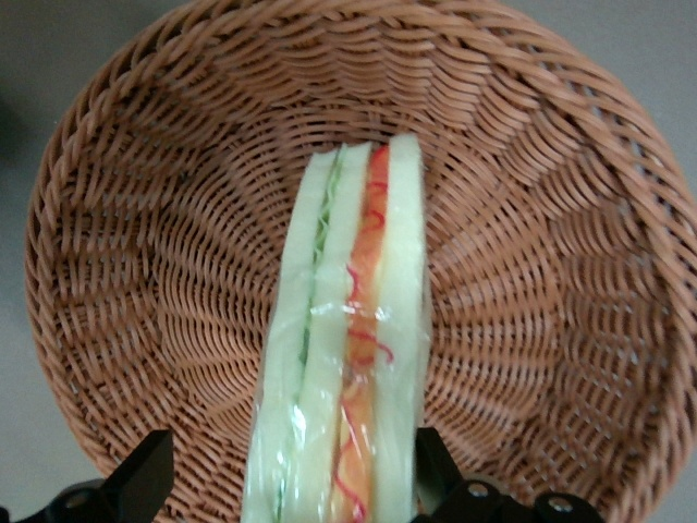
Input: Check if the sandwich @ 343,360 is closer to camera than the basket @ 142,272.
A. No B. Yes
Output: B
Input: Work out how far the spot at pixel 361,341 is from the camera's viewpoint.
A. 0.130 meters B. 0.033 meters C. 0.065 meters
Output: A
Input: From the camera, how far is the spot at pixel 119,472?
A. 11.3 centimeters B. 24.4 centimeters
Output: A
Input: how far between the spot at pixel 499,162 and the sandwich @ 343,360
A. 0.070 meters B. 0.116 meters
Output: B
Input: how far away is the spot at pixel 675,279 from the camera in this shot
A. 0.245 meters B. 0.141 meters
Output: B
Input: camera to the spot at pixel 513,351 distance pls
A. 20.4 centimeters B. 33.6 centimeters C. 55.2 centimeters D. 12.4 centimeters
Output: A
